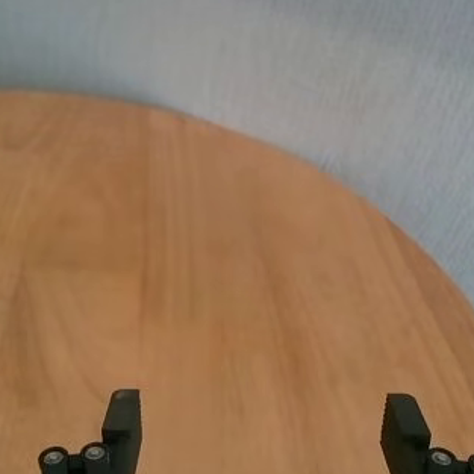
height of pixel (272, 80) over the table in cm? Roughly 5.8 centimeters
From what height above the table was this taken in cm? Roughly 25.8 centimeters
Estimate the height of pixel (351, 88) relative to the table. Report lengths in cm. Roughly 7.4 centimeters
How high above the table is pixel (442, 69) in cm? Roughly 11.1 centimeters
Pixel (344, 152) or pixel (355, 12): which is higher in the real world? Pixel (355, 12)
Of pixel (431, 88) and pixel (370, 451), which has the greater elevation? Pixel (431, 88)
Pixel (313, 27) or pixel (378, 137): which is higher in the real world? Pixel (313, 27)
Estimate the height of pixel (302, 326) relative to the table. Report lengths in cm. Roughly 0.0 centimeters
